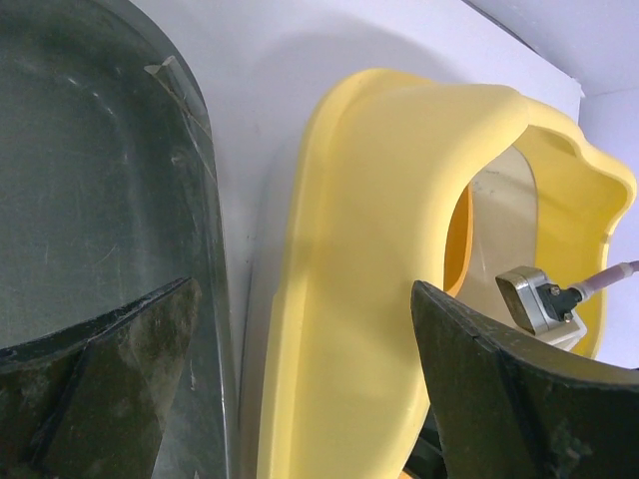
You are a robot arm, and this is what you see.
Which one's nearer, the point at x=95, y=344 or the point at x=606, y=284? the point at x=95, y=344
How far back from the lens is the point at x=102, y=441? 69 millimetres
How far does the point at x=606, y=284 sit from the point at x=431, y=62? 248 millimetres
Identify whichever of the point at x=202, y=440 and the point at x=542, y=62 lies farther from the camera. the point at x=542, y=62
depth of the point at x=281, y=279 189 millimetres
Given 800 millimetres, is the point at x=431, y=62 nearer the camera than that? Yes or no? yes
